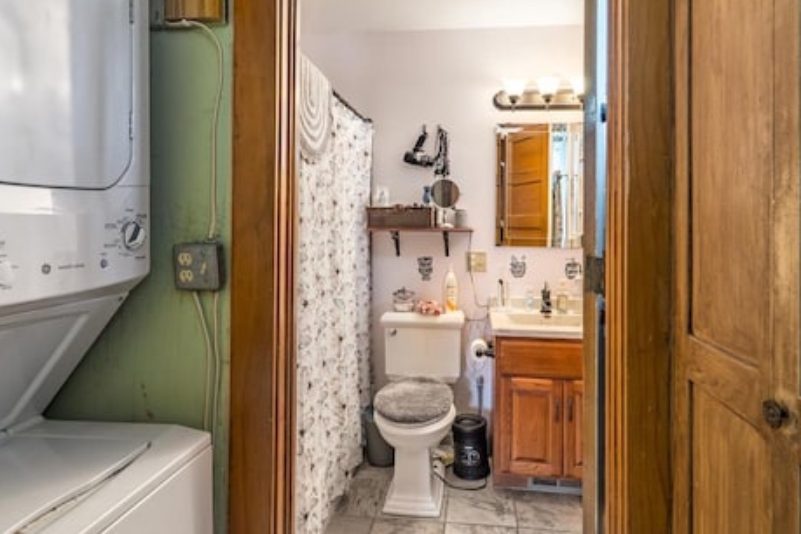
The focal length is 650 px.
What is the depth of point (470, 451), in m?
3.225
